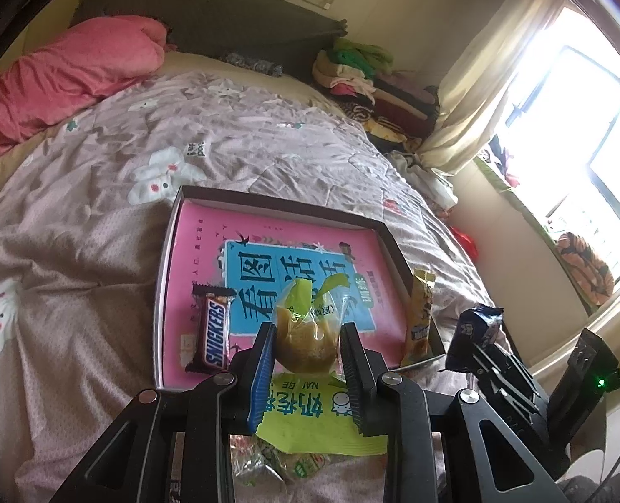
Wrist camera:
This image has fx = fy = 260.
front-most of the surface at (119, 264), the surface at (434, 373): the surface at (119, 264)
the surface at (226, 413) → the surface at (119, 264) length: 192 mm
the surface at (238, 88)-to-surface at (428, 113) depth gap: 895 mm
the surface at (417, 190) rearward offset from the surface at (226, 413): 1346 mm
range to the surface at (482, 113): 1244 mm
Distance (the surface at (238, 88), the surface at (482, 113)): 1517 mm
